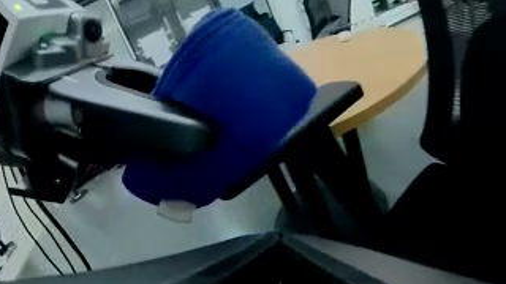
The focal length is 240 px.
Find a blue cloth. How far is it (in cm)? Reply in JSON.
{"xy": [228, 74], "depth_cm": 13.3}
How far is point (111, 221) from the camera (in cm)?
193.0
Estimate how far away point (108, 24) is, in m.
3.23
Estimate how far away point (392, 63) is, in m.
0.53
